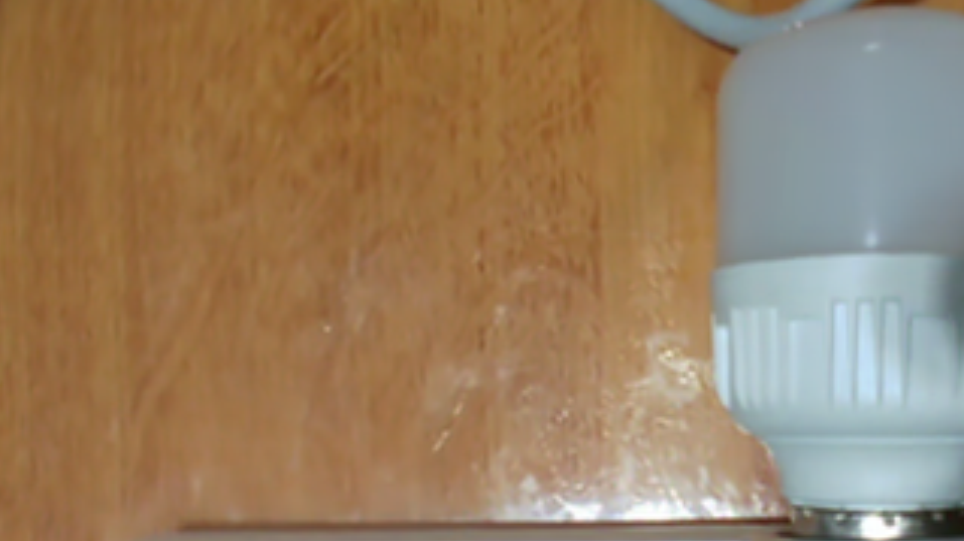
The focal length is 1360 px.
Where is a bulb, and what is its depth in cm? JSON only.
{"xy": [886, 279], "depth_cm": 17.2}
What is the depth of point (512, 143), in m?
0.280
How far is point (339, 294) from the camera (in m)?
0.283
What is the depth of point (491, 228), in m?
0.280
